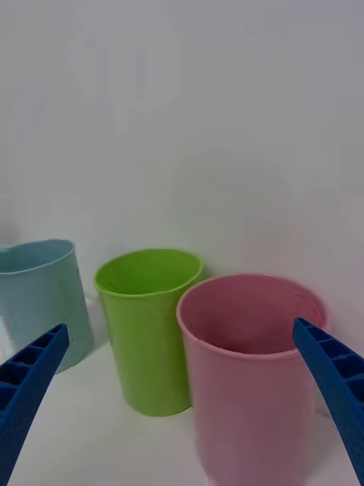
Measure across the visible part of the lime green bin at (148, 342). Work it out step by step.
True size ≈ 26.7 cm
Opposite edges: (143, 250), (185, 409)
Size in pixels = √((185 − 143)² + (409 − 250)²) = 164 px
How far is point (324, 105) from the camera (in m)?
0.323
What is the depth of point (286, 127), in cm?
35.3
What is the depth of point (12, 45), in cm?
63.9
